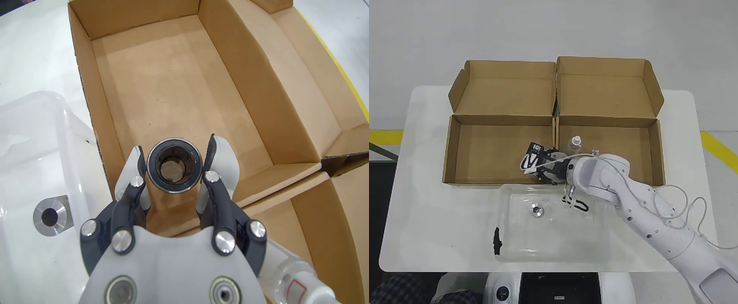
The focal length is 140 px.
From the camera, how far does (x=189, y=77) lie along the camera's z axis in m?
0.221

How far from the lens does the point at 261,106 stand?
186 millimetres

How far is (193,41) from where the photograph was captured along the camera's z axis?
0.770 ft

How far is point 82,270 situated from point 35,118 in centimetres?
19.4

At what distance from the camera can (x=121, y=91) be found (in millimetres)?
211

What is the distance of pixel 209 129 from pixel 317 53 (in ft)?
1.017

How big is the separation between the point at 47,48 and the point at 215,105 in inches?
12.44

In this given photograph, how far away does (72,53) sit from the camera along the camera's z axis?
0.227 m

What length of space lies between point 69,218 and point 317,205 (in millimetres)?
285

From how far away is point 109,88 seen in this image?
8.32 inches

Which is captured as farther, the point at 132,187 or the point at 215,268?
the point at 132,187

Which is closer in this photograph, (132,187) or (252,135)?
(132,187)

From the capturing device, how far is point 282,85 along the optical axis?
5.97 inches

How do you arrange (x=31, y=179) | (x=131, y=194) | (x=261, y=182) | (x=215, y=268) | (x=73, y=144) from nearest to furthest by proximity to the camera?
(x=215, y=268) < (x=131, y=194) < (x=73, y=144) < (x=261, y=182) < (x=31, y=179)

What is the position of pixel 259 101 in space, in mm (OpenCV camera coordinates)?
(113, -64, 187)

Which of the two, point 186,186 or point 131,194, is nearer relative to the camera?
point 131,194

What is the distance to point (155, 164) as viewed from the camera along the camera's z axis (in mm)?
120

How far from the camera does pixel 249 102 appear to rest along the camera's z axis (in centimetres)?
20.4

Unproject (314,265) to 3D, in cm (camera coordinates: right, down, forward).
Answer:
(20.2, 17.6, 17.5)

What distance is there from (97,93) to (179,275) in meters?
0.204

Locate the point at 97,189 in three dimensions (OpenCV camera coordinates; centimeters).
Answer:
(-7.1, 3.7, 11.9)

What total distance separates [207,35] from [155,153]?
249 millimetres

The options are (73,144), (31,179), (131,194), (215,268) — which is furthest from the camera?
(31,179)
